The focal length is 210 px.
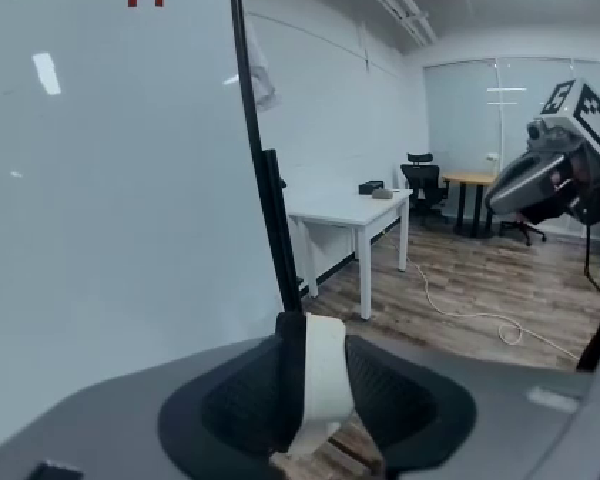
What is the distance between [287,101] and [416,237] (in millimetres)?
2273

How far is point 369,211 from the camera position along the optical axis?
132.6 cm

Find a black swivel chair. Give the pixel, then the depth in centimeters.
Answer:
(422, 180), 271.3 centimeters

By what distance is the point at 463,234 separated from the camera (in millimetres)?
2458

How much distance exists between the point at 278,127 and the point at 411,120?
2.723 metres

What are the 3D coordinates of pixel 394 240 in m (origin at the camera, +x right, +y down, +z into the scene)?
(1.206, 0.005, 2.616)

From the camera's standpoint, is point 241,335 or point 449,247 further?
point 449,247

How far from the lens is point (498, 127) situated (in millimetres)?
2137

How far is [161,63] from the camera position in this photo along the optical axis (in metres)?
0.191

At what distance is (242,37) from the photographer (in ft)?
0.820

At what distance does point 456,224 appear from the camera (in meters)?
2.785

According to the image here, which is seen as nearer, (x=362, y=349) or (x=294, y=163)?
(x=362, y=349)

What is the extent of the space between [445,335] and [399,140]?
262.3 cm

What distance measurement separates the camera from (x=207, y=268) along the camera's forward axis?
29.5cm

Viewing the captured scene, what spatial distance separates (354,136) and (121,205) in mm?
2189

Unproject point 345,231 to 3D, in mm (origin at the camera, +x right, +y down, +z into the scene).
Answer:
(468, -87, 2170)

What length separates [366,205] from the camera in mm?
1464
